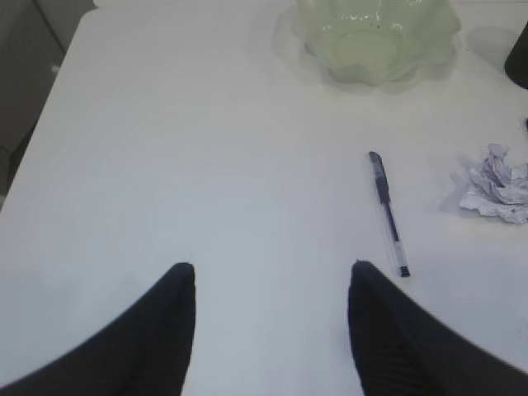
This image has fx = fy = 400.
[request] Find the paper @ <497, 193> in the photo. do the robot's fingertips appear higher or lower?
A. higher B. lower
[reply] B
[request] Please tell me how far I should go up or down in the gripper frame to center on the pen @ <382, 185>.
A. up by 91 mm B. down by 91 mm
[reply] B
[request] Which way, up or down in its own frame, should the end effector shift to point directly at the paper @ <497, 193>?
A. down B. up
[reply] A
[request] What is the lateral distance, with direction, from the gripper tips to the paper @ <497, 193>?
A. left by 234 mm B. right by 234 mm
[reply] B
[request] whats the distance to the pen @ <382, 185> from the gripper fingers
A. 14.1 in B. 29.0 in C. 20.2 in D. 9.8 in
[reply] A
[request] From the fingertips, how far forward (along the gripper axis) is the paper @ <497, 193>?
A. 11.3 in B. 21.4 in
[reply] A
